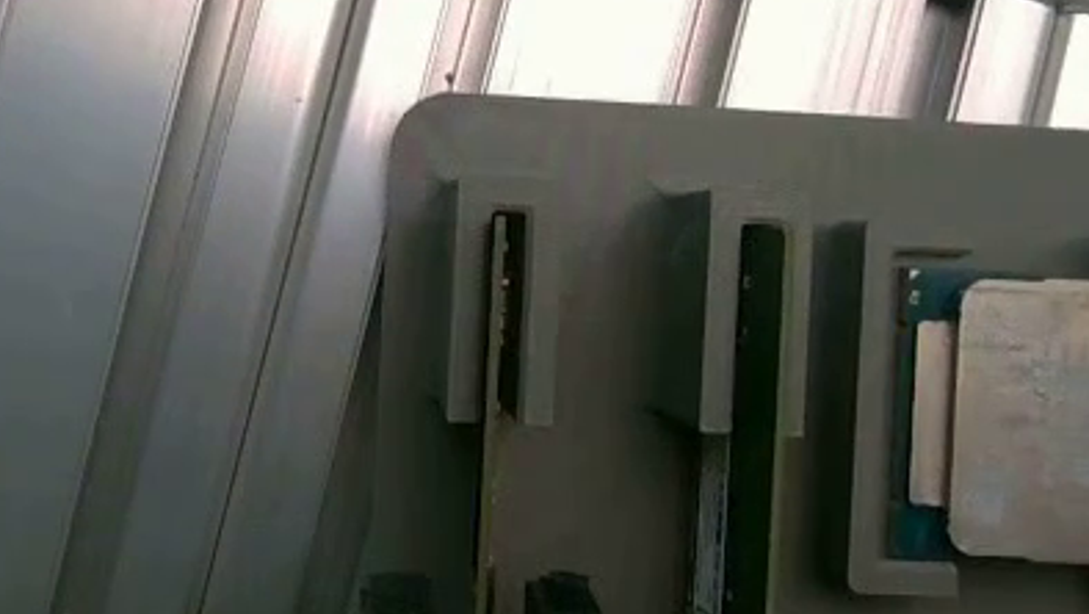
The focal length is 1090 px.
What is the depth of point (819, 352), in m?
0.174
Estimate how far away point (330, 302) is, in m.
0.183
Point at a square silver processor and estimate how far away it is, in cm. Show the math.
Pixel: (1071, 446)
Opposite edges: (1057, 563), (1072, 281)
Size in pixels = sqrt((1072 - 1057)^2 + (563 - 281)^2) = 282 px
Physical size: about 4.3 cm
Depth = focal length * physical size / size in pixels = 1090 * 4.3 / 282 = 16.6 cm
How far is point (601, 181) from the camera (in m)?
0.178
